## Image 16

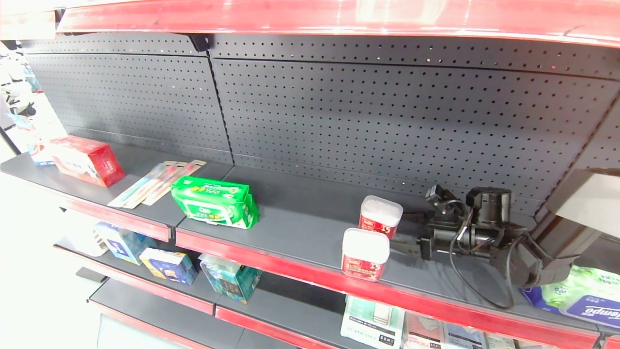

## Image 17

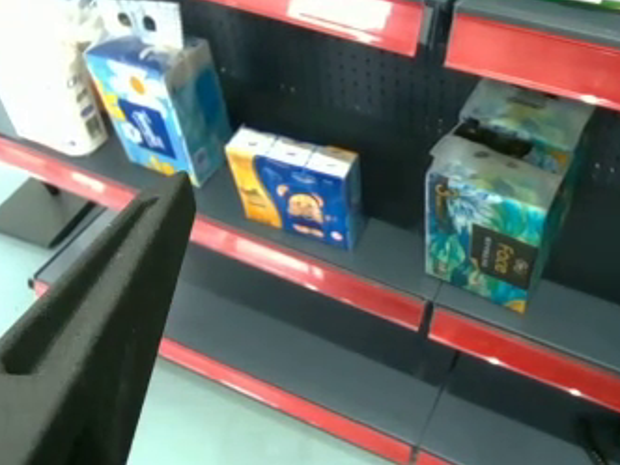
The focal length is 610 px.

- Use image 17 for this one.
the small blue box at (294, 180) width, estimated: 16cm
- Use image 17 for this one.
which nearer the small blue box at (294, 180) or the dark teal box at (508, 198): the dark teal box
